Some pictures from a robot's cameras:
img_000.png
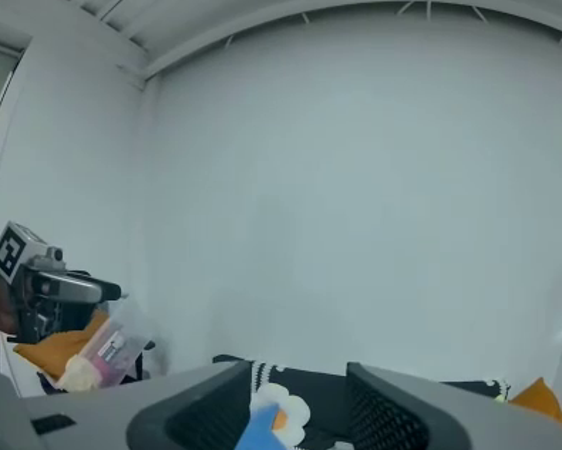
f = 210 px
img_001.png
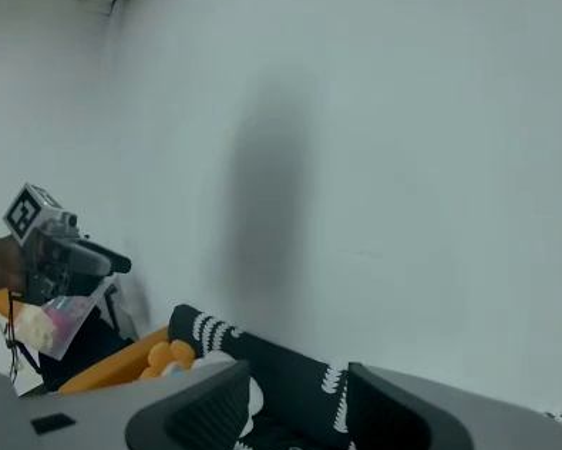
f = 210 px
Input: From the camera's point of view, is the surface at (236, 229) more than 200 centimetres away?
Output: no
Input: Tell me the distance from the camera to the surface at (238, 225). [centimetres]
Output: Somewhere near 69.5 centimetres.
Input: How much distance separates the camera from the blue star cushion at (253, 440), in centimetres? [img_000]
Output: It's about 59.6 centimetres away.
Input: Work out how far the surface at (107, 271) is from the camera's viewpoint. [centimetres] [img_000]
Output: The depth is 128.9 centimetres.
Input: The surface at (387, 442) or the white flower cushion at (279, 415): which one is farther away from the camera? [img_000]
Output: That would be the white flower cushion at (279, 415).
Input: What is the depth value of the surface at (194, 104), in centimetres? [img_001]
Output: It's 74.6 centimetres away.
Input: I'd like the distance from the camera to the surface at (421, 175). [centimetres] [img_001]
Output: About 39.6 centimetres.
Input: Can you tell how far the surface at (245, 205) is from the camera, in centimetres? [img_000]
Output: The depth is 118.1 centimetres.
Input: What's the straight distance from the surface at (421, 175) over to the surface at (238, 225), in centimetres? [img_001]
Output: It's about 53.4 centimetres.
